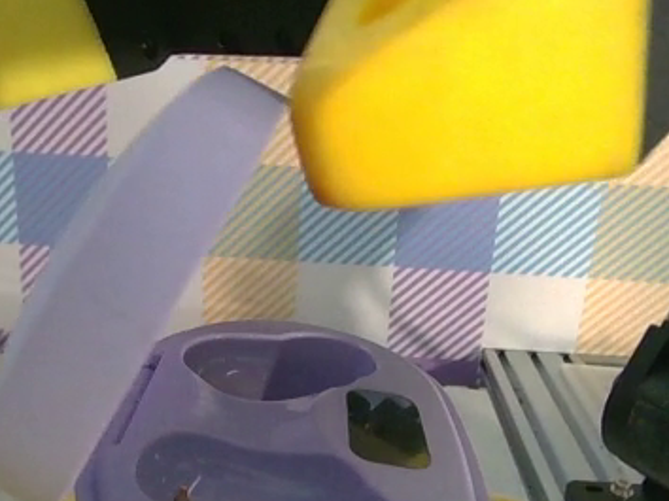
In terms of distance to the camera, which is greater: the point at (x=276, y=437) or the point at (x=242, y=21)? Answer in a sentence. Between the point at (x=276, y=437) and the point at (x=242, y=21), the one lying at greater depth is the point at (x=242, y=21).
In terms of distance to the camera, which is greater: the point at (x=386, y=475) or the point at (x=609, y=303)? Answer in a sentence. Between the point at (x=386, y=475) and the point at (x=609, y=303), the one lying at greater depth is the point at (x=609, y=303).
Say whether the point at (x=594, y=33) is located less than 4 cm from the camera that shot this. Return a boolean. False
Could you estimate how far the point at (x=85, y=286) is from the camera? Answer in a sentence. The point at (x=85, y=286) lies at roughly 5.8 cm from the camera.
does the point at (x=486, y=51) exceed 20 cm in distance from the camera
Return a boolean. False
